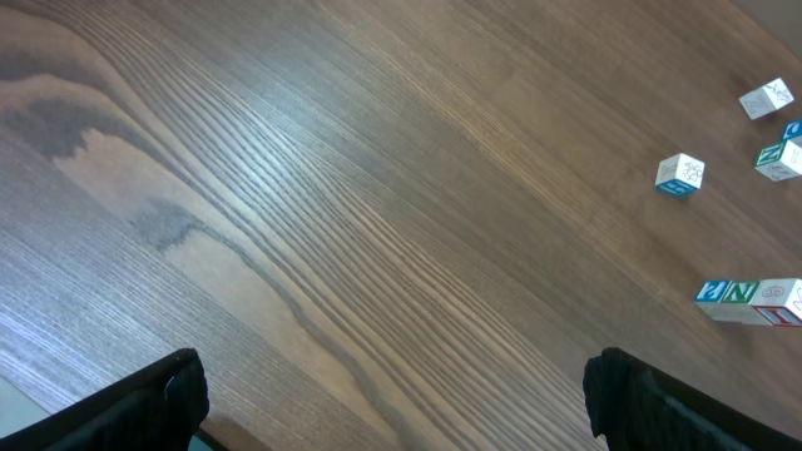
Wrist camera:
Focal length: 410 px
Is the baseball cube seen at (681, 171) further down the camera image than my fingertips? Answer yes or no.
No.

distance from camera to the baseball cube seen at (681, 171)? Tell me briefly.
0.416 m.

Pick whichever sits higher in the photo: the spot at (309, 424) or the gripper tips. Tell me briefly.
The gripper tips are higher in the photo.

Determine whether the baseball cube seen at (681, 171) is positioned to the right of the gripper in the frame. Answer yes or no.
yes

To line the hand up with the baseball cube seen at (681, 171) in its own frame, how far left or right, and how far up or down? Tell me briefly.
It's 0.287 m right and 0.060 m down.

